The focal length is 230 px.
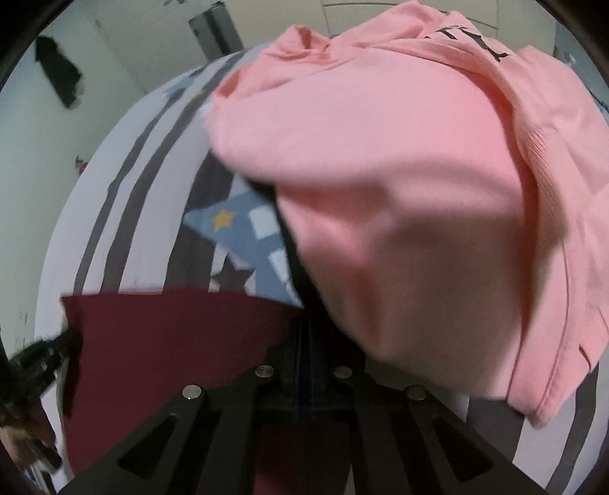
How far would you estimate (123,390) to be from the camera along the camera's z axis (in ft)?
0.369

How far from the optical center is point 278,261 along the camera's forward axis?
13.1 centimetres

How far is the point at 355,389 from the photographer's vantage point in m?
0.069

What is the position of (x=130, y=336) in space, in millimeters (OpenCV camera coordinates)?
(-125, 50, 127)

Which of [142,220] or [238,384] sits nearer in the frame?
[238,384]

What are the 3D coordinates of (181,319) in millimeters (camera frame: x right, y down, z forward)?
(-76, 33, 126)

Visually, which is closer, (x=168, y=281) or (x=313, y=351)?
(x=313, y=351)

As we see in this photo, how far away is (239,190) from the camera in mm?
154

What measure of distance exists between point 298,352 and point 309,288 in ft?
0.130

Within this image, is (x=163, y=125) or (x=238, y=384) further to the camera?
(x=163, y=125)

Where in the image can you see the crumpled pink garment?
(400, 190)

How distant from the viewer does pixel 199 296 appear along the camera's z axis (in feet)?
0.422

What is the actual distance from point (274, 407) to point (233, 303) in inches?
2.81

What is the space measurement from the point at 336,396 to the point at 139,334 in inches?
5.33

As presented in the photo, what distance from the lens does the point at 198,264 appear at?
135mm

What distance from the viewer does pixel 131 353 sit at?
0.122m

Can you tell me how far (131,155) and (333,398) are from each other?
0.350m

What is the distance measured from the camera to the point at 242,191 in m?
0.153
